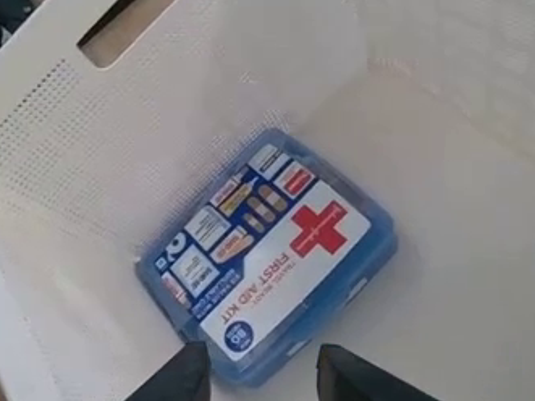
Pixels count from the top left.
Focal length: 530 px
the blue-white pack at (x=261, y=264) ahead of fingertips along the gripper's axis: 24 cm
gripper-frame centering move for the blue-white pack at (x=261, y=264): 2 cm right, 6 cm down
